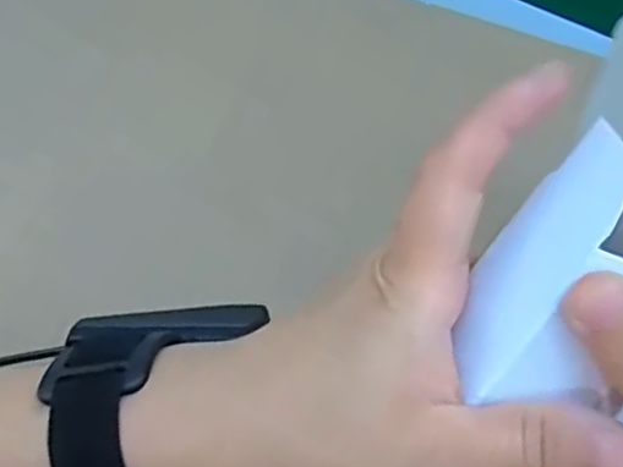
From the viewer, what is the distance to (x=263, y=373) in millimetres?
204

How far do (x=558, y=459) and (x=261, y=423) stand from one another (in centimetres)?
7.6

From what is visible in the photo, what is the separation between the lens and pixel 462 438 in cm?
18.9

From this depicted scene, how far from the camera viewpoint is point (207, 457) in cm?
20.3

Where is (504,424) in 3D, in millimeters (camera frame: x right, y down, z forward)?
(49, 48, 189)

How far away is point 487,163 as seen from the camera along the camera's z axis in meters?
0.18

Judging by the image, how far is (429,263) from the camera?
7.45 inches

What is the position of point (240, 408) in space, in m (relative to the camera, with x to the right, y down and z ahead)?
(-0.018, 0.047, 0.202)

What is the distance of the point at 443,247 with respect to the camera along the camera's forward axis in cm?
18.8

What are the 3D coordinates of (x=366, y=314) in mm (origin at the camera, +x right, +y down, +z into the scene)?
(15, 21, 196)

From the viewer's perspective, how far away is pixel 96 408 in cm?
21.8

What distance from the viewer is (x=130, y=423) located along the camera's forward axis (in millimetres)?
213

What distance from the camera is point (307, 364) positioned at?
0.657 ft
